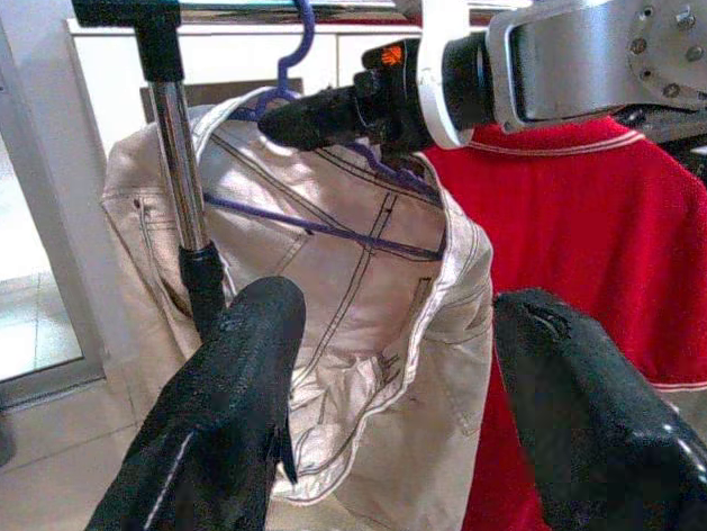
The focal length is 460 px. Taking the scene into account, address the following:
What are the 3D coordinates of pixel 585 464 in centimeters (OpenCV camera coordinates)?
(3.3, 2.8, 6.4)

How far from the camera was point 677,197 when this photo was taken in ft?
1.393

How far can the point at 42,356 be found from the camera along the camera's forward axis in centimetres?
106.9

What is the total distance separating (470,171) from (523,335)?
42.7cm

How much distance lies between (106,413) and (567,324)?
45.46 inches

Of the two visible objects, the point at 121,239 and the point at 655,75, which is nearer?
the point at 655,75

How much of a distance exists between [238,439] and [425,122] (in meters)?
0.211

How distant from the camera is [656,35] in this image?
0.184 m

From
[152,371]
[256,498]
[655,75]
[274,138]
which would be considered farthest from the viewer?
[152,371]

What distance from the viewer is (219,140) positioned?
1.168 feet

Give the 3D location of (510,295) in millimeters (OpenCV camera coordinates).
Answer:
(31, 6, 91)

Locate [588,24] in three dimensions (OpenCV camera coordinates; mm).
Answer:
(99, -102, 192)

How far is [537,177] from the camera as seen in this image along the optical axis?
1.508 ft

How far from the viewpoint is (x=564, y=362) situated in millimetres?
71

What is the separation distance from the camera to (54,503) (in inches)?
34.49

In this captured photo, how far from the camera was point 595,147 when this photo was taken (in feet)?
1.423

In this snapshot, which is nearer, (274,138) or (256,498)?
(256,498)

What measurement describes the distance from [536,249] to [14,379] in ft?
3.778

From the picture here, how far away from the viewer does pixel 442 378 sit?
15.35 inches

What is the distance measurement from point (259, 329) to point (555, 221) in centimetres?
44.9

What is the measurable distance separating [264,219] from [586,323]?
318 millimetres

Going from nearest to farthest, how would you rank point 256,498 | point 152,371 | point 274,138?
point 256,498 → point 274,138 → point 152,371

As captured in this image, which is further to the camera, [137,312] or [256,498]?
[137,312]
